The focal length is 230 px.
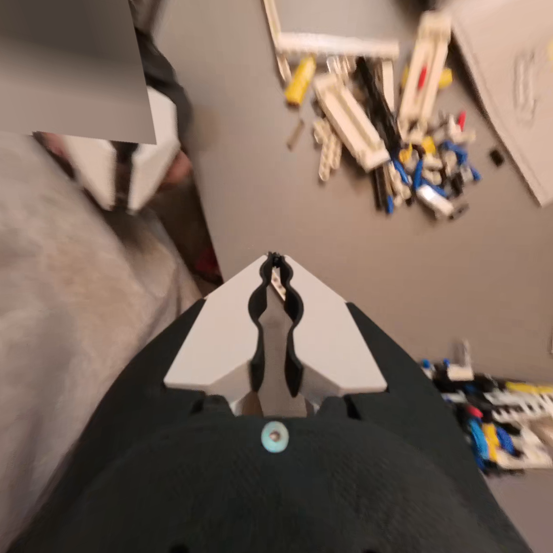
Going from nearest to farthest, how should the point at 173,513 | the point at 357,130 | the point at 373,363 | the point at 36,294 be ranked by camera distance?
the point at 173,513
the point at 373,363
the point at 36,294
the point at 357,130

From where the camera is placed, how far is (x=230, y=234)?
223 mm

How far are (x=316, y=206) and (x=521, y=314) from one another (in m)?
0.21

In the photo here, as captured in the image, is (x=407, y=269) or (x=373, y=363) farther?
(x=407, y=269)

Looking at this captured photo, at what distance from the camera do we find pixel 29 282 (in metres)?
0.17

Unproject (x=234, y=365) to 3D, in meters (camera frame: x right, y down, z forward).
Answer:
(-0.012, 0.026, 0.069)

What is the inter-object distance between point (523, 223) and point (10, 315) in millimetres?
394

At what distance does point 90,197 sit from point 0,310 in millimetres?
113

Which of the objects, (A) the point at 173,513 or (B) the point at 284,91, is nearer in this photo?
(A) the point at 173,513

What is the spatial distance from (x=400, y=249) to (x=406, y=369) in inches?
6.67

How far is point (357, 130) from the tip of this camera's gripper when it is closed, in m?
0.14

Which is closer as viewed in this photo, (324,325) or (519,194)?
(324,325)

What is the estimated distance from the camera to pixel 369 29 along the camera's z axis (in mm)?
202

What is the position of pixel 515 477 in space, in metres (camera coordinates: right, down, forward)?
(0.225, 0.189, 0.218)

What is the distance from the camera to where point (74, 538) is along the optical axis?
38 millimetres

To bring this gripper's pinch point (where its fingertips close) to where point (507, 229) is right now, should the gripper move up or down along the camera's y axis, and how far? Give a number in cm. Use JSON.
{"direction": "up", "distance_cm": 2.7}

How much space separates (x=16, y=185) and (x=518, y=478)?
0.50 m

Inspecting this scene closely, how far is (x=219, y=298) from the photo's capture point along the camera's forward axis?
3.76 inches

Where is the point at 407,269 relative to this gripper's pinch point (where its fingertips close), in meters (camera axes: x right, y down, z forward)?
(0.120, 0.008, 0.060)

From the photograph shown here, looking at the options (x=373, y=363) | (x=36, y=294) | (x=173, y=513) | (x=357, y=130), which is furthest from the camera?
(x=357, y=130)

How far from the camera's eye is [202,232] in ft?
1.07

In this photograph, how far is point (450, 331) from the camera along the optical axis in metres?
0.21

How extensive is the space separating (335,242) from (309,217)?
34 millimetres

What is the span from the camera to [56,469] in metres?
0.16

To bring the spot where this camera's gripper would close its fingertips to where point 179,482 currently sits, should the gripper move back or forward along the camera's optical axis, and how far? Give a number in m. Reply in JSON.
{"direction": "back", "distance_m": 0.109}

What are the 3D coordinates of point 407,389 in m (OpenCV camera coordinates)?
(0.036, 0.031, 0.063)

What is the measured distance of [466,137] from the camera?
0.638 feet
